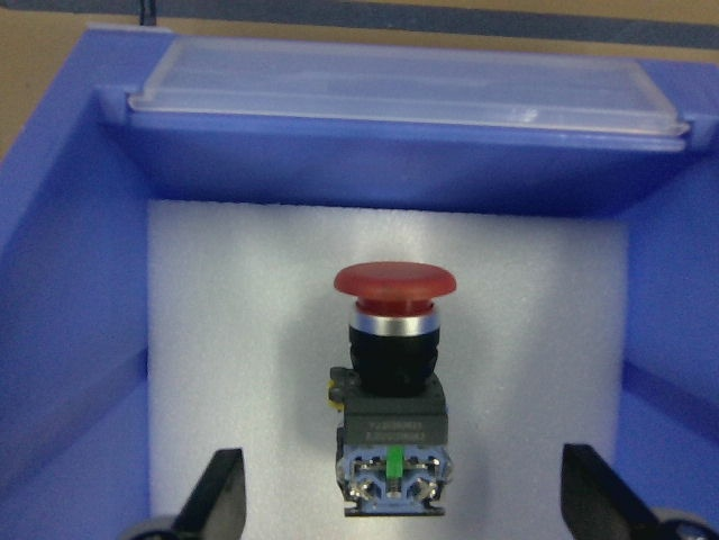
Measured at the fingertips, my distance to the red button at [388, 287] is 0.053 meters.
